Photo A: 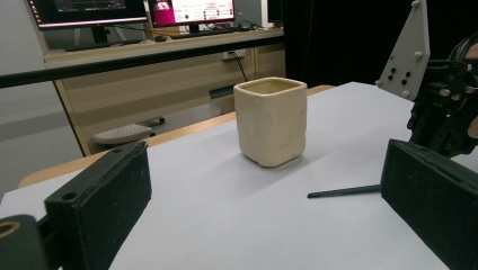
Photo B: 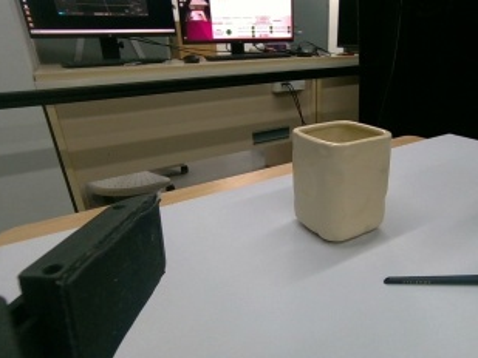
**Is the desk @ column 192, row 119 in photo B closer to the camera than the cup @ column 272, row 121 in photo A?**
no

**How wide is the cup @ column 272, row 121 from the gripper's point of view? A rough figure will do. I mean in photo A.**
about 10 cm

